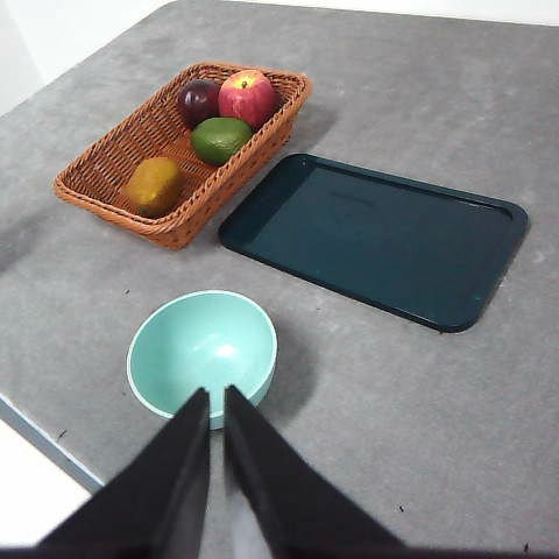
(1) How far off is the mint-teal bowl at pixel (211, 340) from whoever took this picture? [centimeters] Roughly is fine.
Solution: 46 centimeters.
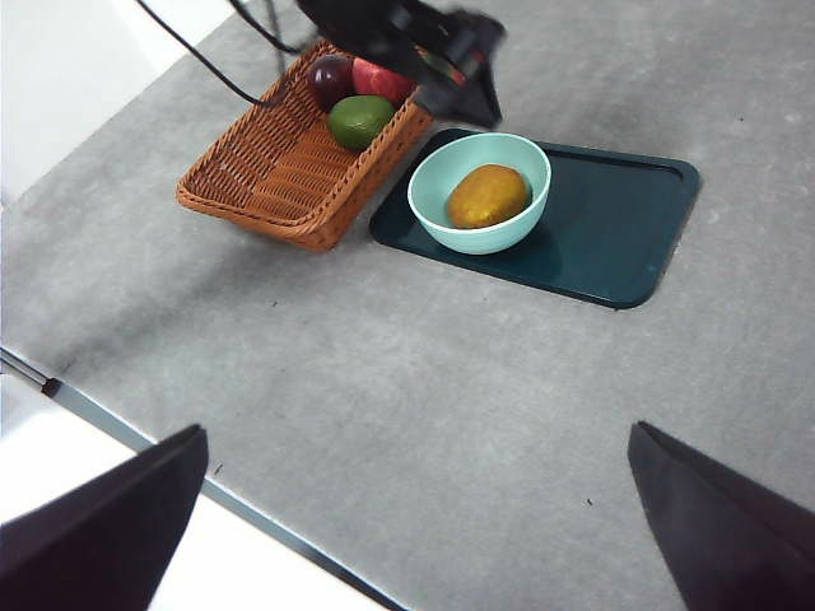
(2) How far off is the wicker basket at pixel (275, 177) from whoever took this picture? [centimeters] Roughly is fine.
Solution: 64 centimeters.
